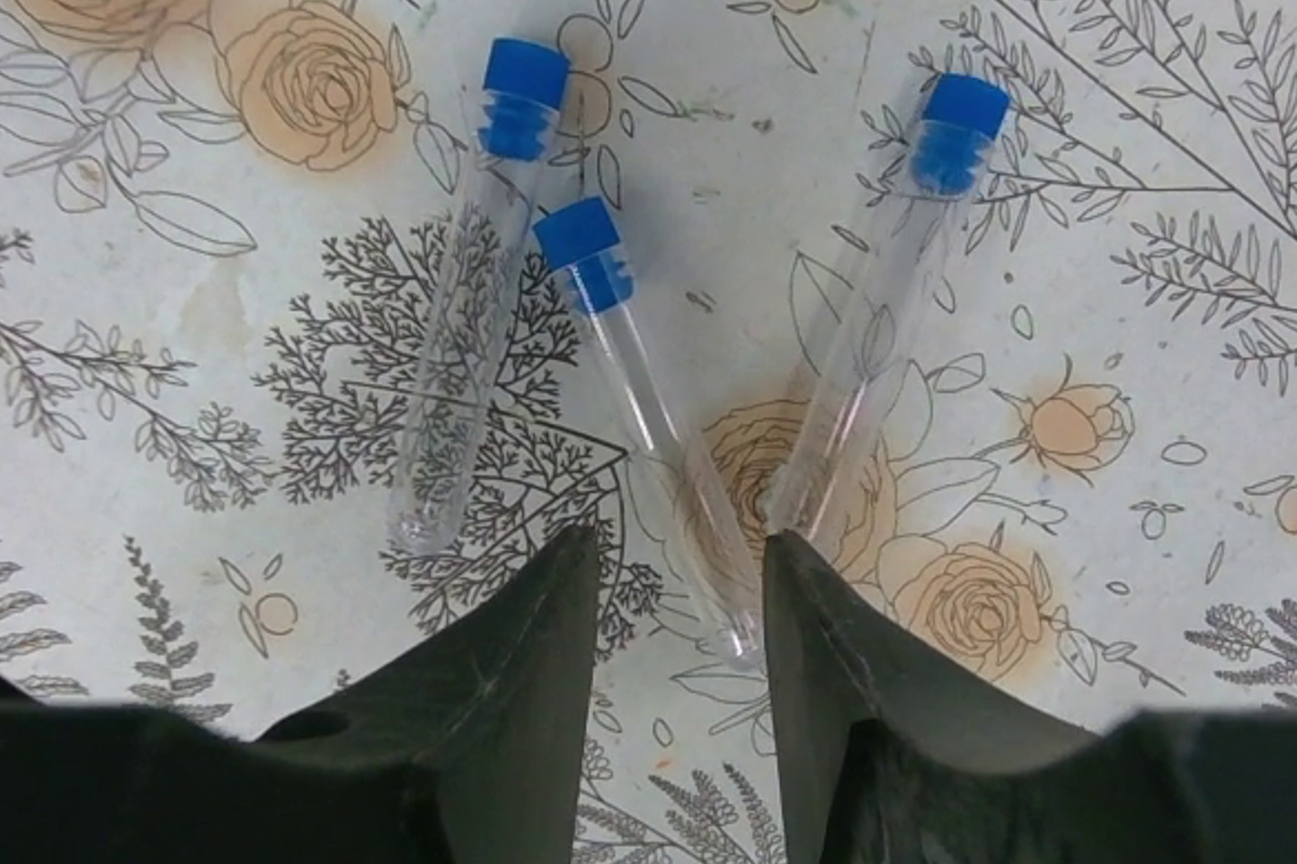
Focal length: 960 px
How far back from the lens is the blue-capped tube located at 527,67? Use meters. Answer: approx. 0.150 m
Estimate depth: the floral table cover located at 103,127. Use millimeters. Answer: approx. 156 mm
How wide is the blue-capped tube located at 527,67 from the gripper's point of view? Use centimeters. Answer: approx. 1.4 cm
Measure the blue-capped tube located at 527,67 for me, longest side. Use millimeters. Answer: approx. 87 mm
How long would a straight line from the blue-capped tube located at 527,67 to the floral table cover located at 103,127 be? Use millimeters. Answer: approx. 72 mm
